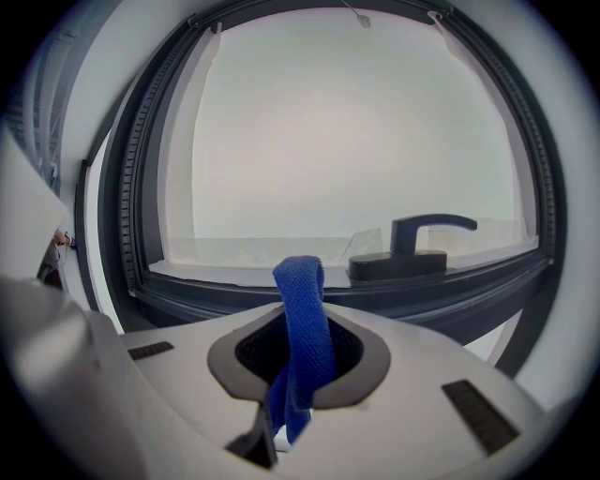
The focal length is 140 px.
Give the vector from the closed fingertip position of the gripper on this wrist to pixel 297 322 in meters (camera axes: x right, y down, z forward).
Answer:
(0.005, -0.007, -0.039)

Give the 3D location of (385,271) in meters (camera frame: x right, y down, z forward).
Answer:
(0.083, 0.036, 0.126)

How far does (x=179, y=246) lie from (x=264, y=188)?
194 millimetres

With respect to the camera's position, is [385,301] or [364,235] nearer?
[385,301]

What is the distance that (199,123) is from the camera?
0.19m

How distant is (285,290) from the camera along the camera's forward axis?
8.1 cm

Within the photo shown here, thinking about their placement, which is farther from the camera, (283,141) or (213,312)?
(283,141)

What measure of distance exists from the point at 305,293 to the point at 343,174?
149 mm

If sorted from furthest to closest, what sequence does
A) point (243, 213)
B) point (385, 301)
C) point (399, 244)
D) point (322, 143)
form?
point (243, 213)
point (322, 143)
point (399, 244)
point (385, 301)

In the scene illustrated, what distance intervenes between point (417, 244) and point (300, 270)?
16.9cm

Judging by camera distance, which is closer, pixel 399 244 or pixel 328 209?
pixel 399 244

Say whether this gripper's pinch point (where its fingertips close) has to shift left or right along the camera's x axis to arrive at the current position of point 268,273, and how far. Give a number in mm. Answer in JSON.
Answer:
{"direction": "left", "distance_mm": 34}

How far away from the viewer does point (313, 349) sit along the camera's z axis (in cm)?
6.0

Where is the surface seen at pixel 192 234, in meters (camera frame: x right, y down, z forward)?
(-0.184, -0.001, 0.204)

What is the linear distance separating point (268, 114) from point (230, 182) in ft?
0.38

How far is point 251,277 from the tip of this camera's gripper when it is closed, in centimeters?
7.6

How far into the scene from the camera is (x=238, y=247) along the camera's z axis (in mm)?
193

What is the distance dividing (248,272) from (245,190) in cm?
11.1

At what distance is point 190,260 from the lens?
8.18 inches

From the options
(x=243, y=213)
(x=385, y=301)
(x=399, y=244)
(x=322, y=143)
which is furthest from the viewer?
(x=243, y=213)

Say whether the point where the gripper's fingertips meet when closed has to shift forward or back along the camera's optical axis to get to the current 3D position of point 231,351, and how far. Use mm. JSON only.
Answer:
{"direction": "back", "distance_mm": 61}

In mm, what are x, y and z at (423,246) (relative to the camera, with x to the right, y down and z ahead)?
(162, 14, 155)

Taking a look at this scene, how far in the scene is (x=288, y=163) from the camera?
173 millimetres

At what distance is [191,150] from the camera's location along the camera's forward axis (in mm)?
192

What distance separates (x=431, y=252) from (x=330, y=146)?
0.18 metres

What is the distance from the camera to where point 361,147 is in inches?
6.18

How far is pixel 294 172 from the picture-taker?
0.566 feet
